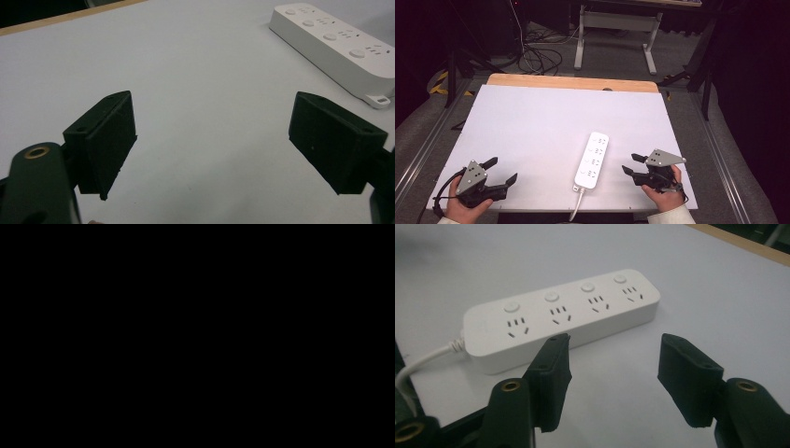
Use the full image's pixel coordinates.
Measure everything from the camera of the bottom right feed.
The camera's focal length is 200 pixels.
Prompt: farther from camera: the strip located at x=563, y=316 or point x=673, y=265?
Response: Point x=673, y=265.

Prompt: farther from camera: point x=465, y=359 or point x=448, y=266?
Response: Point x=448, y=266.

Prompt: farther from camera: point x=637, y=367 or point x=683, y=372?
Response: Point x=637, y=367.

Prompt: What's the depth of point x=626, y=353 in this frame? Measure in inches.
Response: 8.5 in.

